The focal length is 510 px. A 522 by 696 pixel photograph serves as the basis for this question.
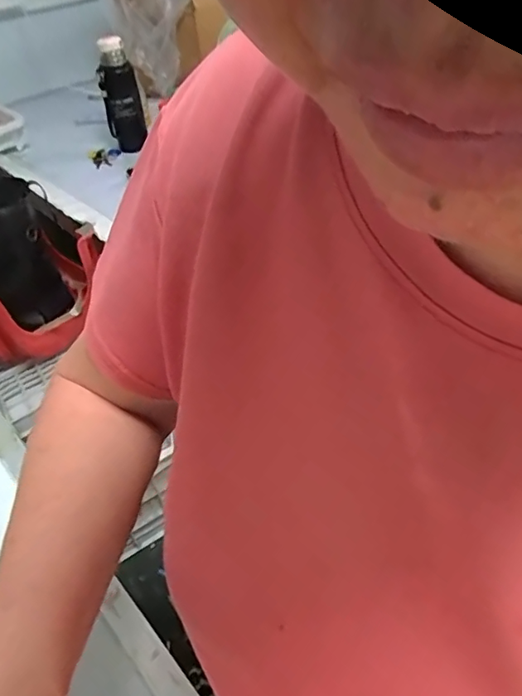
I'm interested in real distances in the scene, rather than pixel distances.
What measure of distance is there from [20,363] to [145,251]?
0.745 metres

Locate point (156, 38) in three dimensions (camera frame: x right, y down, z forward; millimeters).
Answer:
(-274, -810, 1342)

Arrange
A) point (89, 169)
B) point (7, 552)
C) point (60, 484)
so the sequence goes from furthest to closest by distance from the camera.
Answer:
1. point (89, 169)
2. point (60, 484)
3. point (7, 552)

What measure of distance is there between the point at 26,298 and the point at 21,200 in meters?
0.166

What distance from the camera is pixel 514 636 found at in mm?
166

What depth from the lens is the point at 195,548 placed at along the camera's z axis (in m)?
0.237

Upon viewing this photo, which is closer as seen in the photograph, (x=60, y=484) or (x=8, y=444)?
(x=60, y=484)

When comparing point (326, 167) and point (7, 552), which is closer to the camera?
point (326, 167)

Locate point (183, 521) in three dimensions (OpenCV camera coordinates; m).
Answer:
(-0.036, 0.080, 0.237)

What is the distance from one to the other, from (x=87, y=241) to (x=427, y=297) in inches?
30.74

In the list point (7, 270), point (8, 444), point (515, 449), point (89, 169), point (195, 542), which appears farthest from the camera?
point (89, 169)

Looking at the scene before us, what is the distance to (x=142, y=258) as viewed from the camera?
290mm

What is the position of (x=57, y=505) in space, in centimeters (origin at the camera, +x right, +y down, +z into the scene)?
(-11.3, 8.8, 28.6)

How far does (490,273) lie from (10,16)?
1.854m

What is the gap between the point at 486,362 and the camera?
6.39 inches

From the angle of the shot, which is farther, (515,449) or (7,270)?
(7,270)

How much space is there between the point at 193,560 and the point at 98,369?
152 mm

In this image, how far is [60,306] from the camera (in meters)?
0.954

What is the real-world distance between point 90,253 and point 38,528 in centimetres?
66.3

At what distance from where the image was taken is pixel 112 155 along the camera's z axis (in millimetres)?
1166

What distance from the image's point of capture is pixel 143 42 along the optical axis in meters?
1.334

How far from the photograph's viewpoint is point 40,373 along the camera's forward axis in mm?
917

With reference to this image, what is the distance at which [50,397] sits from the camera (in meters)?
0.359
